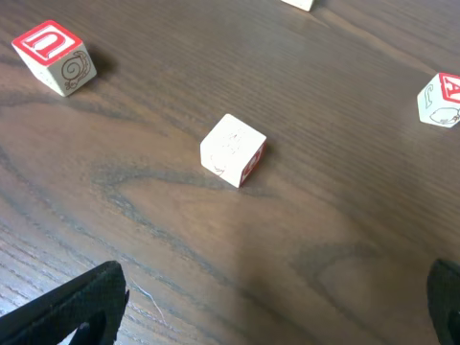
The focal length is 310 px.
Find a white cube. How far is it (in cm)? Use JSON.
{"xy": [49, 47], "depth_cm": 19.5}
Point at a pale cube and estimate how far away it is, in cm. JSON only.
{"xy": [448, 99], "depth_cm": 23.9}
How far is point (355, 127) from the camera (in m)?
0.246
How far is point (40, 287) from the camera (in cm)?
16.5
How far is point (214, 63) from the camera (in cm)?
25.0
